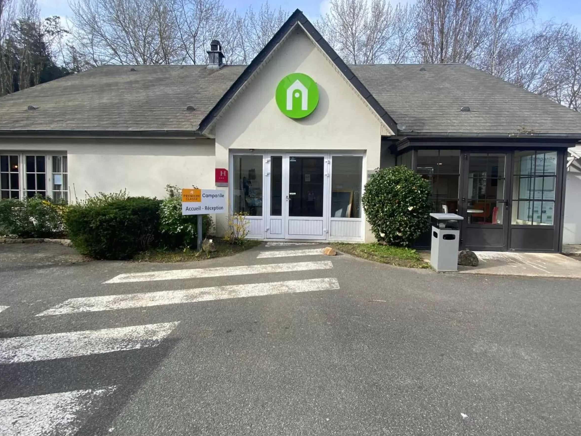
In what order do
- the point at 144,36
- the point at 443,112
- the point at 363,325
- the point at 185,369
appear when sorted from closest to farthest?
the point at 185,369
the point at 363,325
the point at 443,112
the point at 144,36

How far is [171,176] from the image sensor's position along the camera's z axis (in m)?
10.8

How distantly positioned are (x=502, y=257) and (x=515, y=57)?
20826mm

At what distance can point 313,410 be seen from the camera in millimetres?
2929

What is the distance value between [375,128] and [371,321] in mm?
6295

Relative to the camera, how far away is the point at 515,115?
10.1 metres

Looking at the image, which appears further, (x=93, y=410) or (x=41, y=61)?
(x=41, y=61)

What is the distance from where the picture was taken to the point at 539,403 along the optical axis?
302 cm

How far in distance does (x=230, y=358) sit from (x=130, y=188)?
8641 mm

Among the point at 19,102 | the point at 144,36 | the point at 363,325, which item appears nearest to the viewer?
the point at 363,325

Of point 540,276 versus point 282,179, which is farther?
point 282,179

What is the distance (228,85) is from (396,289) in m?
10.5

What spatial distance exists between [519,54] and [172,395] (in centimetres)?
2823

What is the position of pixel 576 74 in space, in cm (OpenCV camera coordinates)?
(1823, -918, 2215)

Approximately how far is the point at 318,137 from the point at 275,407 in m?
7.79

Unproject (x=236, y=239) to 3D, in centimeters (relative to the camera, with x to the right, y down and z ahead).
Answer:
(-143, 54, 959)

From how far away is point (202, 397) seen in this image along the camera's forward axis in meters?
3.11

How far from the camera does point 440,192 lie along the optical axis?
9.47 m

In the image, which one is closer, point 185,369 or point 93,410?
point 93,410

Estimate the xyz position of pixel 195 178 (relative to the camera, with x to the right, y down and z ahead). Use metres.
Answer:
(-2.82, -1.20, 10.80)

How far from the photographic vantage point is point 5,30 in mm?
22953

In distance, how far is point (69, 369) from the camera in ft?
11.8

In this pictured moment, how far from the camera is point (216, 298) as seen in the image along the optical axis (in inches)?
223
